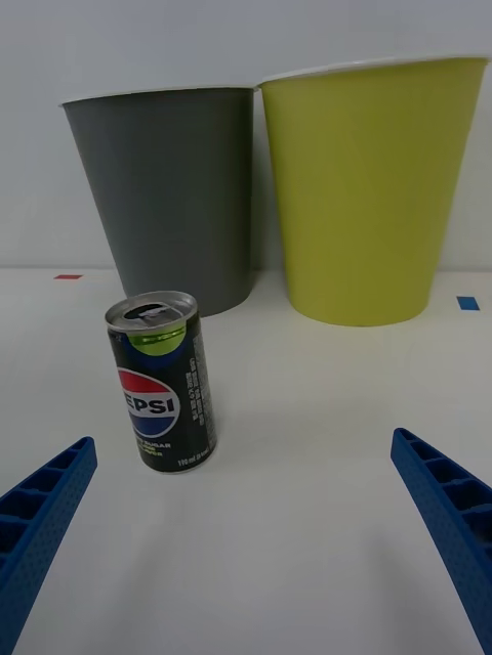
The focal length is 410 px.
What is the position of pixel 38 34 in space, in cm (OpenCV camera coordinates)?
(-26.9, -39.3, 52.7)

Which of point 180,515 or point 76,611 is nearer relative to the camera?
point 76,611

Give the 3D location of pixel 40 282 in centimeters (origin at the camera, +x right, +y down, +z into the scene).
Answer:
(-31.7, -7.5, 63.0)

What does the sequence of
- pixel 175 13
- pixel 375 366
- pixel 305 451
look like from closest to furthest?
pixel 305 451, pixel 375 366, pixel 175 13

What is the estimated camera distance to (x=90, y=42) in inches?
20.31

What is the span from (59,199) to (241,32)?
0.360 metres

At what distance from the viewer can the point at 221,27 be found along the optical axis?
47.5cm

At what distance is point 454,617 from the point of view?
6.65 inches

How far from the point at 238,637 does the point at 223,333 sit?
286mm

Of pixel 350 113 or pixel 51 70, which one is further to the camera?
pixel 51 70

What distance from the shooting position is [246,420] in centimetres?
29.6

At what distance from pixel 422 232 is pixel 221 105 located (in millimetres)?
217

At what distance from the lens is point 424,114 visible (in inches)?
12.08

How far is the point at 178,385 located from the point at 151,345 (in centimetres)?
3.0

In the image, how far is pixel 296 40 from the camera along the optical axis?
18.20 inches

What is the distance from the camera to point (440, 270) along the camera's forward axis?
0.538 meters

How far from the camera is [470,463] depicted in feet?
0.795

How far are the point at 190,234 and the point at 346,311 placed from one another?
178 mm

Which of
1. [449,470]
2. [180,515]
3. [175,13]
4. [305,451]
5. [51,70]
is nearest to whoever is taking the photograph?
[449,470]

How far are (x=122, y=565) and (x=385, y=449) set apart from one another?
0.552ft

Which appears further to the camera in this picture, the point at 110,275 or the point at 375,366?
the point at 110,275

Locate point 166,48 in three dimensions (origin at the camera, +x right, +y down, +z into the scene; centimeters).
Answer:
(-9.4, -35.4, 49.9)

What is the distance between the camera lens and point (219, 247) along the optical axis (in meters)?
0.434
